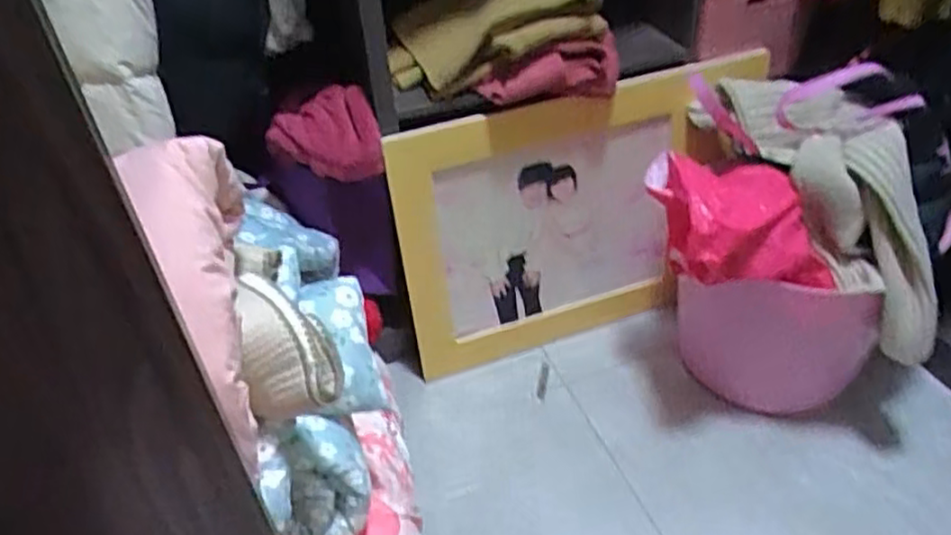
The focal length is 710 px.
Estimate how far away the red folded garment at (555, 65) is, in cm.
123.9
